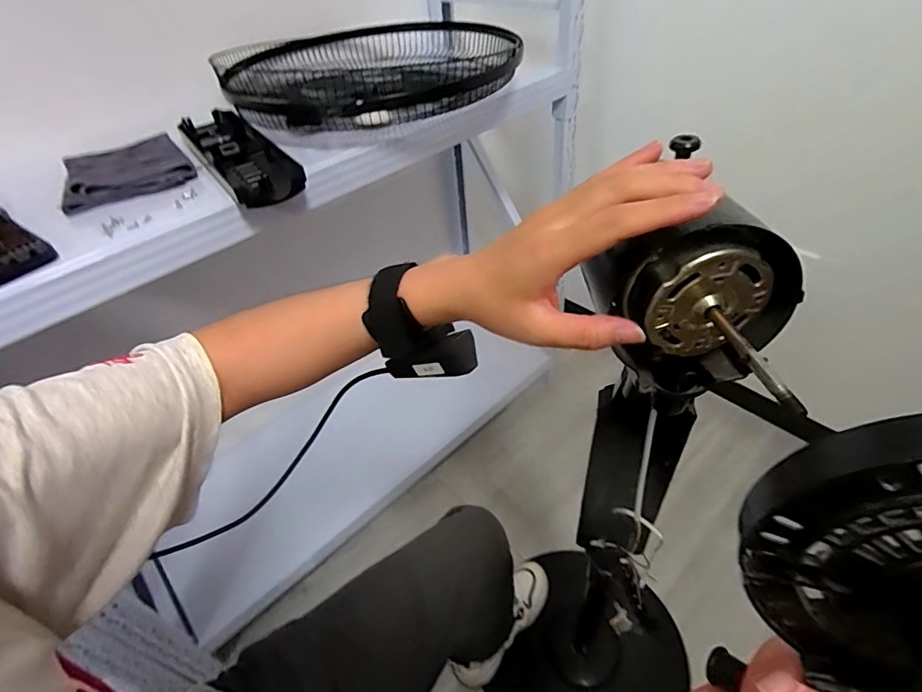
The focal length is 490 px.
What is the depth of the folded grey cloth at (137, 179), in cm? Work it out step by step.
Edges: (61, 204), (196, 169)
True size ≈ 19.5 cm
Apparent size = sqrt((196 - 61)^2 + (204 - 169)^2) = 139 px
Distance from the camera = focal length * true size / apparent size = 490 * 19.5 / 139 = 68.7 cm
